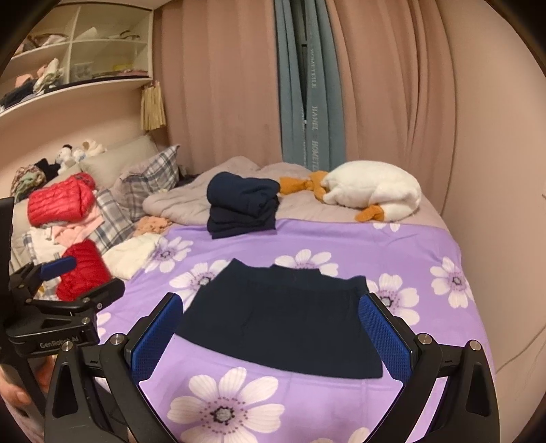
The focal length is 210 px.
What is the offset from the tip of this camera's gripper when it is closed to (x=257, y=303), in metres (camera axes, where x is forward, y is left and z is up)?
(0.440, 0.043, -0.161)

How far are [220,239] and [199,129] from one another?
113.1cm

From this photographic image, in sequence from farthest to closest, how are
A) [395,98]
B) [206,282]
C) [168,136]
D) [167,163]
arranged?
[168,136] → [167,163] → [395,98] → [206,282]

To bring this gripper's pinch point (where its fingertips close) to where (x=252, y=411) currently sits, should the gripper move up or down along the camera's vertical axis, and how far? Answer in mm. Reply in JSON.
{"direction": "down", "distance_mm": 334}

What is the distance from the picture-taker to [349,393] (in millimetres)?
331

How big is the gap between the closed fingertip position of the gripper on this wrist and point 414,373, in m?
0.095

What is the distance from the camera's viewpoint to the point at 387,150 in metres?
1.225

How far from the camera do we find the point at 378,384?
1.087ft

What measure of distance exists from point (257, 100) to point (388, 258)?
51.33 inches

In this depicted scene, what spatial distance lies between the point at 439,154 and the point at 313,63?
109.9 cm

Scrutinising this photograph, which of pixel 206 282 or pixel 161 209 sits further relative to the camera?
pixel 161 209

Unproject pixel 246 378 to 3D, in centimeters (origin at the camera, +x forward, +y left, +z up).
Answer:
(39.2, 5.7, -32.8)

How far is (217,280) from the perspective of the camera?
0.641 m

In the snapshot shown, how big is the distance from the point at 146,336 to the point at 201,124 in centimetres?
175.8

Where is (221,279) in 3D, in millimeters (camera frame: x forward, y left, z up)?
(647, 161, -147)

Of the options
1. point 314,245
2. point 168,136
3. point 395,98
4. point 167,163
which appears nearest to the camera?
point 314,245

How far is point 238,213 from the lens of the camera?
2.957 ft

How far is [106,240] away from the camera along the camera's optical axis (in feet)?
2.677

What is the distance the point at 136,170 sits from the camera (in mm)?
1069

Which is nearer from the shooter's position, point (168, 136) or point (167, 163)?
point (167, 163)

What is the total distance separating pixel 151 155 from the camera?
1475 mm

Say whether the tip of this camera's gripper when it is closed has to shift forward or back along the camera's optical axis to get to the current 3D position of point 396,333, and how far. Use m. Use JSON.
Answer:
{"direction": "back", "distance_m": 0.057}

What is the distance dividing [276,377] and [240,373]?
0.083 metres

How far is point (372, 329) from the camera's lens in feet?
0.309

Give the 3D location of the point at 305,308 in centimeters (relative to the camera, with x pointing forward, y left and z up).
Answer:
(53.9, -9.2, -20.3)

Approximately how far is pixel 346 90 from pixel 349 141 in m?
0.365

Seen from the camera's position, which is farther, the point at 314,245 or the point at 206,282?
the point at 314,245
